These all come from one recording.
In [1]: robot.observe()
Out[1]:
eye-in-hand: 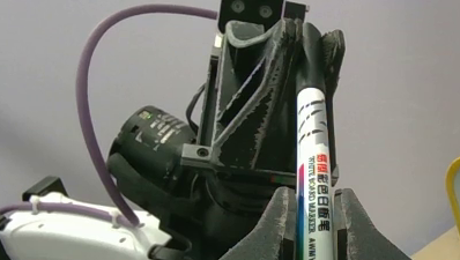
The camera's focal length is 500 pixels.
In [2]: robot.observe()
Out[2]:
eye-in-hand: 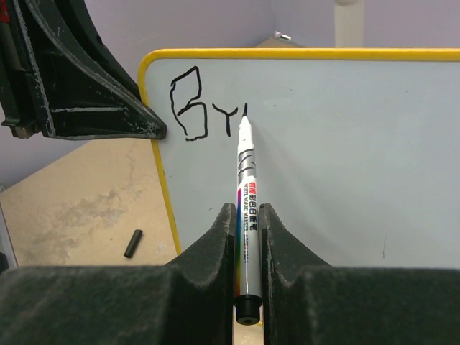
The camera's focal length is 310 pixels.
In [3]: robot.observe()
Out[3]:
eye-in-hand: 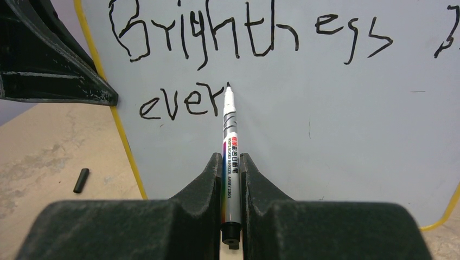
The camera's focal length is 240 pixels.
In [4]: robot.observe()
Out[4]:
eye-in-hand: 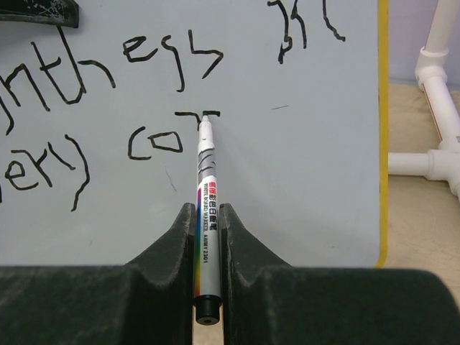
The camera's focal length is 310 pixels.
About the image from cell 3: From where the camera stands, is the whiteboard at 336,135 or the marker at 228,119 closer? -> The marker.
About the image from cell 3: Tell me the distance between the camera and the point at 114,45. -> The depth is 20.1 cm.
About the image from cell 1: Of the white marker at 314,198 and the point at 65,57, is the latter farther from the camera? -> yes
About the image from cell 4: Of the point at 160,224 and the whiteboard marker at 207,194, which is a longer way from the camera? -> Looks like the point at 160,224.
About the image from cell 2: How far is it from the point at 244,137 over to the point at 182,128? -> Best guess: 7.7 cm.
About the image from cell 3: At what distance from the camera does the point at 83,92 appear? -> It's 20.7 cm away.
